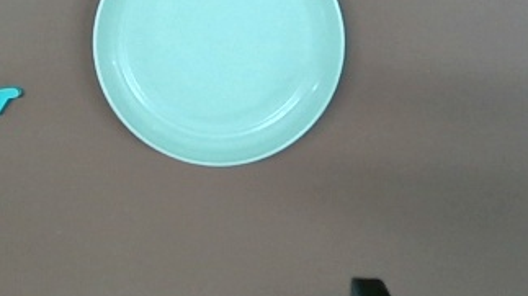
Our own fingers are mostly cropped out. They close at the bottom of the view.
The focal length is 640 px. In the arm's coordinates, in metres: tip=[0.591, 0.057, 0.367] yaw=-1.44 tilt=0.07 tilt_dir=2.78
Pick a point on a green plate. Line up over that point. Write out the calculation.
Green plate: at (219, 41)
Going straight down, the gripper lands at: (209, 54)
Error right in the picture: about 0.009 m
Error up in the picture: about 0.011 m
Picture right, in the arm's axes = (cos(yaw), sin(yaw)) = (cos(-1.44), sin(-1.44)) = (0.130, -0.991)
Picture up, in the arm's axes = (-sin(yaw), cos(yaw)) = (0.991, 0.130)
Move = error right * picture right + error up * picture up = 0.009 * (0.130, -0.991) + 0.011 * (0.991, 0.130) = (0.012, -0.007) m
Goal = tip + move = (0.591, 0.057) + (0.012, -0.007) = (0.603, 0.050) m
Distance to move = sqrt(0.012^2 + (-0.007)^2) = 0.014 m
Lined up before moving (within 0.02 m)? 0.014 < 0.02, so yes
